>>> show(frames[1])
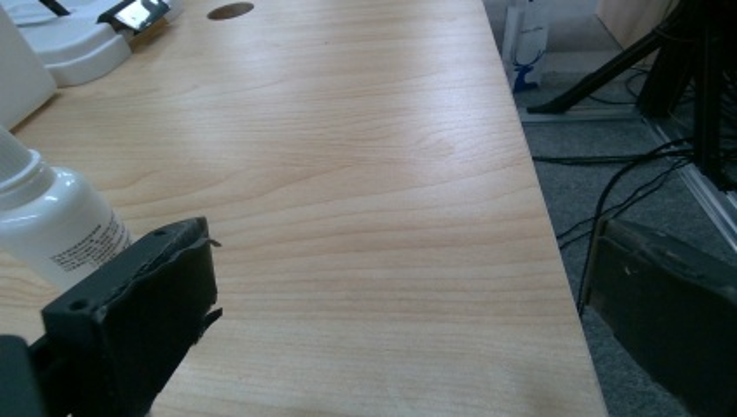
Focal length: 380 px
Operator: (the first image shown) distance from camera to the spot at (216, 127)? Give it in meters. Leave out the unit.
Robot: 0.232
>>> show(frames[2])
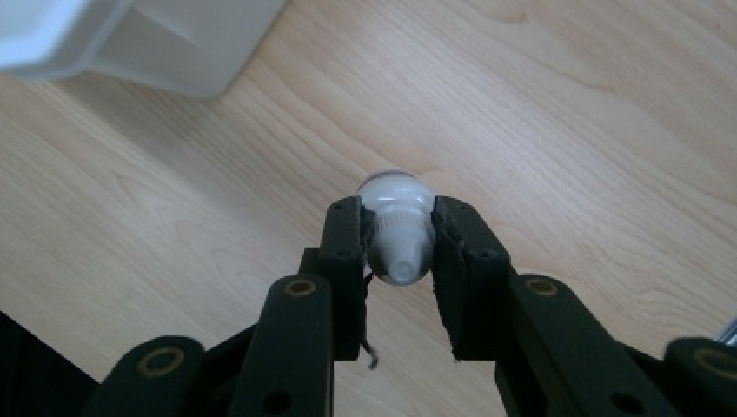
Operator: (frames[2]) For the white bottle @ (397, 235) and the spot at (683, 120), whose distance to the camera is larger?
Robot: spot at (683, 120)
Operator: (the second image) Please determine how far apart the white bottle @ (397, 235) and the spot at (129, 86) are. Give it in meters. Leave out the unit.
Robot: 0.219
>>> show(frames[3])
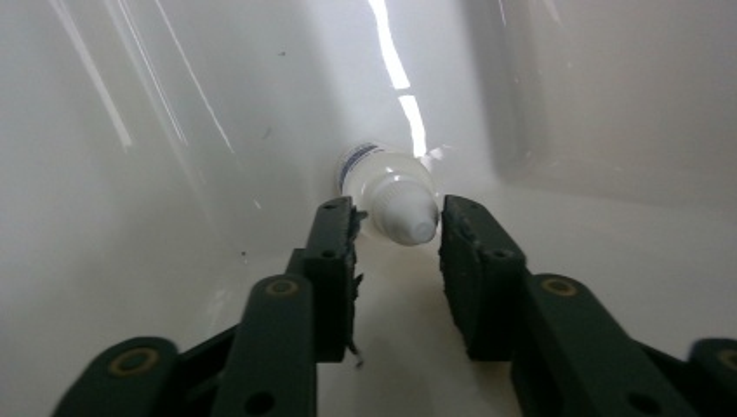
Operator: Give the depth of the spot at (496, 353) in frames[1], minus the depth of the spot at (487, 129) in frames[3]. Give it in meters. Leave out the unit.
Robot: -0.058
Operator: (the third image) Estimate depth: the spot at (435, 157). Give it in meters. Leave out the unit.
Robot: 0.177
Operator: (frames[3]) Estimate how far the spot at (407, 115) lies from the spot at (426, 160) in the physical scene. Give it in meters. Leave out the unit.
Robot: 0.023
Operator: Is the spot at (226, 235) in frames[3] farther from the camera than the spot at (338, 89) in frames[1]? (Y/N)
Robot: N
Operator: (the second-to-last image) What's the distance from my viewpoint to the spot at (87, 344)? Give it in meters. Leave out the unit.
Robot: 0.256
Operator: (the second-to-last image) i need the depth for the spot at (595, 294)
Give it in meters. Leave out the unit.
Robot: 0.230
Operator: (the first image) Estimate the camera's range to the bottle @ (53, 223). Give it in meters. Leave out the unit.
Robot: 0.116
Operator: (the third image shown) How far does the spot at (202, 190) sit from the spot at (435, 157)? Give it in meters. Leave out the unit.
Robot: 0.107
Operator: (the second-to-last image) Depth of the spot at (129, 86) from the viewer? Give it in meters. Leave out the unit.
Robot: 0.229
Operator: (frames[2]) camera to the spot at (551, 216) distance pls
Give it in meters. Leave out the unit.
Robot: 0.225
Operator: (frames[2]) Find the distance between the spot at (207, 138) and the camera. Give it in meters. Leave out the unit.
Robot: 0.231
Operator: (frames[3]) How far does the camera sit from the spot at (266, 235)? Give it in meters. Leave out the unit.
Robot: 0.175
